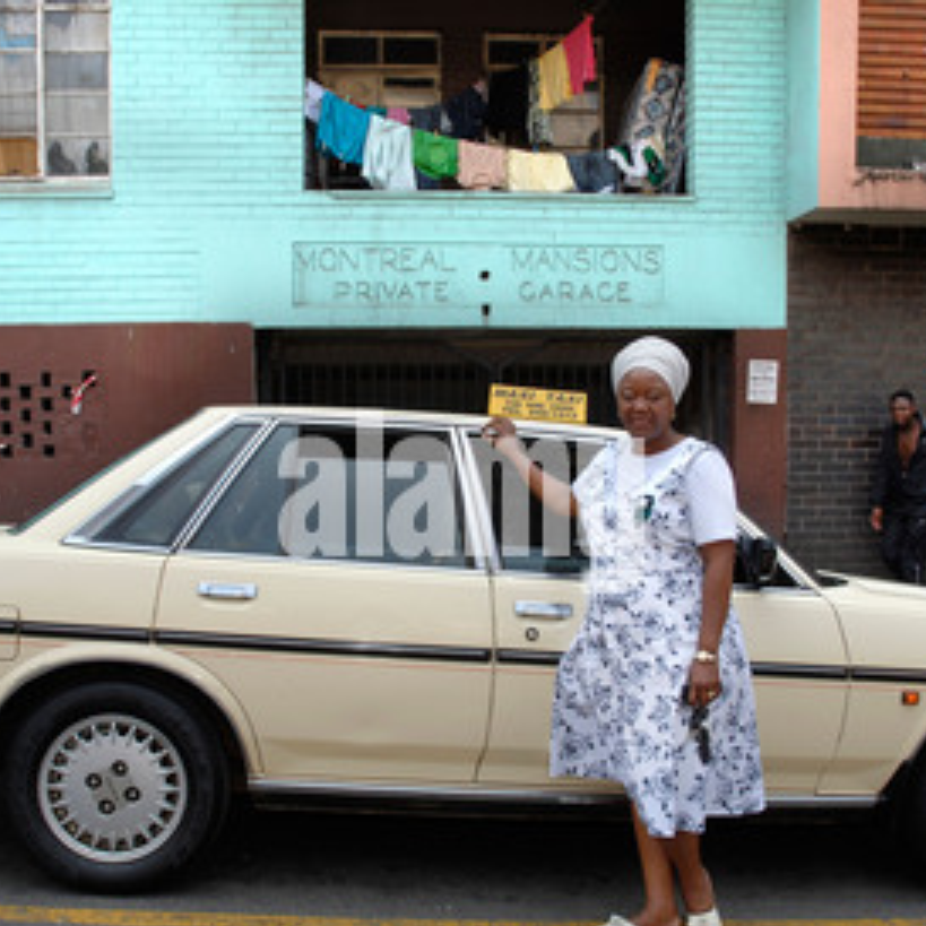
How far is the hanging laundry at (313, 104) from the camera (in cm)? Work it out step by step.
Endpoints: (317, 82), (307, 121)
Physical size ≈ 32.4 cm
Apparent size = √((317 − 307)² + (121 − 82)²) = 40 px
Focal length ≈ 1240 px
Distance from the camera = focal length × physical size ÷ apparent size = 1240 × 32.4 ÷ 40 = 1004.4 cm
